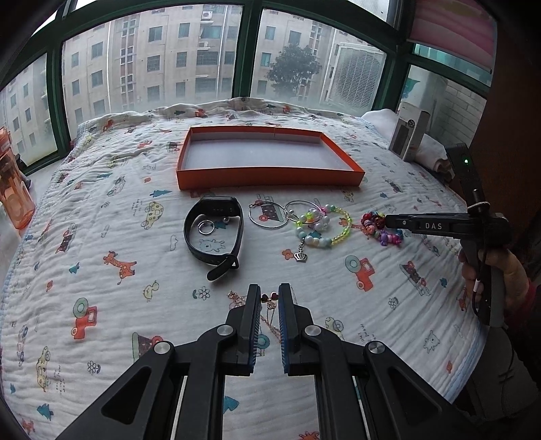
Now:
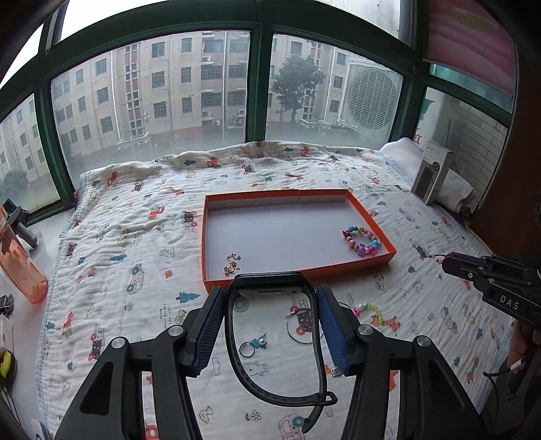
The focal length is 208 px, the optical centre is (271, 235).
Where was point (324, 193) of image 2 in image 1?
[298, 133]
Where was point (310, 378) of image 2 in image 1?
[268, 258]
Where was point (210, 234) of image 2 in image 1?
[190, 153]
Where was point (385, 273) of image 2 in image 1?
[355, 191]
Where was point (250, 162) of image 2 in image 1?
[234, 113]
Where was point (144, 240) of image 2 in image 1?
[130, 162]
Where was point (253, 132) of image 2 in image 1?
[239, 90]
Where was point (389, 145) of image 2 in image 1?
[370, 112]
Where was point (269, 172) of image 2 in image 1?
[251, 120]
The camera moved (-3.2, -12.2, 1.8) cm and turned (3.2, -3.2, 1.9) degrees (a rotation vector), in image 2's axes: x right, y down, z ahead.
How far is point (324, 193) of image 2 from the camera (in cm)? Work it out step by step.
In image 1: (298, 133)
Lens distortion: too large to triangulate
Estimated depth ≈ 42.3 cm
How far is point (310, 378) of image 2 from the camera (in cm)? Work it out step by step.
In image 1: (268, 258)
Lens distortion: too large to triangulate
Estimated depth ≈ 18.7 cm
